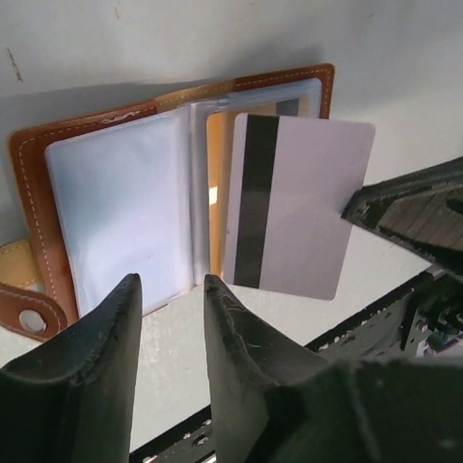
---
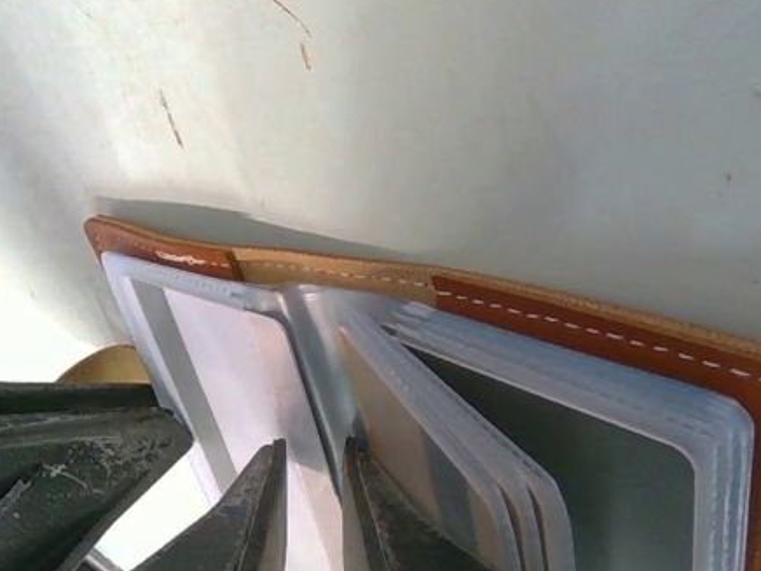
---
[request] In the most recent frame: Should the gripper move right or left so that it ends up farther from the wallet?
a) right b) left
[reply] b) left
